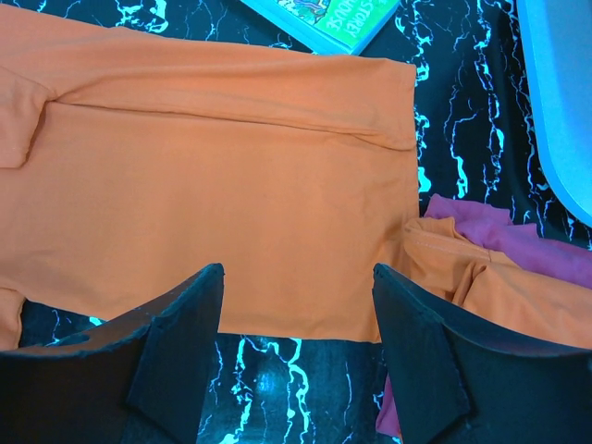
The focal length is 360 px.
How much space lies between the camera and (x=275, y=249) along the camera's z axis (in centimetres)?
35.7

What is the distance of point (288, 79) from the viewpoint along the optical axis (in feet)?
1.33

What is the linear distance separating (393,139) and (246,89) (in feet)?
0.56

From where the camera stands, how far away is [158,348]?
0.272 feet

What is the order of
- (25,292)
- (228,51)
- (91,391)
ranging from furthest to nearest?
(228,51) → (25,292) → (91,391)

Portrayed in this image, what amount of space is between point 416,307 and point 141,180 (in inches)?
12.74

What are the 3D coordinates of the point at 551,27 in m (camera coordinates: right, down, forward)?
(0.326, -0.257, 0.464)

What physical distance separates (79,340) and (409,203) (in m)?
0.36

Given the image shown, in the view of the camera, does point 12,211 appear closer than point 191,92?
Yes

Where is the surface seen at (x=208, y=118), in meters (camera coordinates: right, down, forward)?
(-0.096, -0.113, 0.381)

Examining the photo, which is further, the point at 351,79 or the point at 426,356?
the point at 351,79

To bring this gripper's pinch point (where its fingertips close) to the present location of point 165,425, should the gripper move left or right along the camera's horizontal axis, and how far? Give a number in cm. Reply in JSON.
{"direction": "left", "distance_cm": 3.1}

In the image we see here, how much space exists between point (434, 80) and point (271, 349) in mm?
374

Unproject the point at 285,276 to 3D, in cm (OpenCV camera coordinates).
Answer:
(-1.4, 4.9, 35.2)

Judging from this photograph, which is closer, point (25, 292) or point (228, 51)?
point (25, 292)

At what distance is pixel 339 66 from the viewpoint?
0.41 meters

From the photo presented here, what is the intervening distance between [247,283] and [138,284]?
9.9cm

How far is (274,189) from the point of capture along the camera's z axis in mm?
373

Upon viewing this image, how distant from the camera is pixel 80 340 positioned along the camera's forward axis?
74mm

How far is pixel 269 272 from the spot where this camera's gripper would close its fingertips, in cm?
20.5

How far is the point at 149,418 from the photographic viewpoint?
0.08m

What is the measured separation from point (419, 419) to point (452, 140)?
0.40 metres

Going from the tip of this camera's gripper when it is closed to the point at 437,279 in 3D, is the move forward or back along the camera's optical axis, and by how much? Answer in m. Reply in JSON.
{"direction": "forward", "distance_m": 0.154}

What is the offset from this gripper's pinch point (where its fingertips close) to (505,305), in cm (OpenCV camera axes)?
(15.7, 4.1, 12.1)

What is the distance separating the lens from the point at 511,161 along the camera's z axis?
436mm

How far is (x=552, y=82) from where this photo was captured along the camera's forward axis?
17.28 inches

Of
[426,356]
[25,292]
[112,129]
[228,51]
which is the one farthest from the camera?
[228,51]
